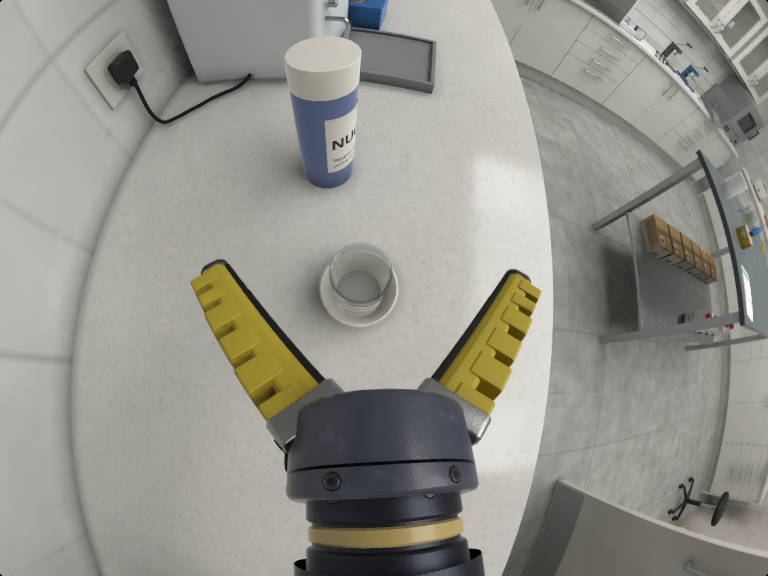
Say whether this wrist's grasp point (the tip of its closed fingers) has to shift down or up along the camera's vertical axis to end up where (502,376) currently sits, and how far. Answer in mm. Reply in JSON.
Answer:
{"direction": "down", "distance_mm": 30}

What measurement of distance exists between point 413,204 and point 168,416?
1.206 feet

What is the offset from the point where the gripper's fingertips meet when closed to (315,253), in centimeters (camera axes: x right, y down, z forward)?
(-6.5, -3.2, 16.9)

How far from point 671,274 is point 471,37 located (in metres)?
1.838

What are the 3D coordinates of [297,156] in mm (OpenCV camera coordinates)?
(-105, -160, 316)

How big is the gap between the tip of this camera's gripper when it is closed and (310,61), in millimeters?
169

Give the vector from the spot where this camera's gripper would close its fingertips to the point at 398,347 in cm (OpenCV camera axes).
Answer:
(2.0, 6.2, 15.8)

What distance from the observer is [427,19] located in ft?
1.449

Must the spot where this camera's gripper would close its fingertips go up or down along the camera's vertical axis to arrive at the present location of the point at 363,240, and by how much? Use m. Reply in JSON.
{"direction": "up", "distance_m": 0.047}

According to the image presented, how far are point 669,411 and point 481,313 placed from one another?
265.9cm

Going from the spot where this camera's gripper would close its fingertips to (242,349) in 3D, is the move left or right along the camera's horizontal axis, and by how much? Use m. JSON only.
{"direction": "left", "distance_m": 0.036}

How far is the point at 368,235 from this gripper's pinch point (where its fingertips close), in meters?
0.188

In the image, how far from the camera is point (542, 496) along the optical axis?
108.6cm

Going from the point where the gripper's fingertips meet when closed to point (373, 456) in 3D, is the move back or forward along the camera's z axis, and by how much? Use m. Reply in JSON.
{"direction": "back", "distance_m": 0.073}

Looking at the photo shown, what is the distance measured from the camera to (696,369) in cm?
142.2

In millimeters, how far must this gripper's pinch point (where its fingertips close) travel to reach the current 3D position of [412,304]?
175

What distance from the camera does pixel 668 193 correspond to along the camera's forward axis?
182.9 centimetres

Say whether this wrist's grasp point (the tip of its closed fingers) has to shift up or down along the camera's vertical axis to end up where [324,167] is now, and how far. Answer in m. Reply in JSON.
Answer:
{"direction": "up", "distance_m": 0.118}

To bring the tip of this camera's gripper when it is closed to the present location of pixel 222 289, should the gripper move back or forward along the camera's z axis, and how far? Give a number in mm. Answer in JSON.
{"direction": "back", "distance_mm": 29}

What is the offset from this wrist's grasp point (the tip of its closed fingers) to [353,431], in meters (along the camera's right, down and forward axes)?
(0.000, 0.033, -0.069)
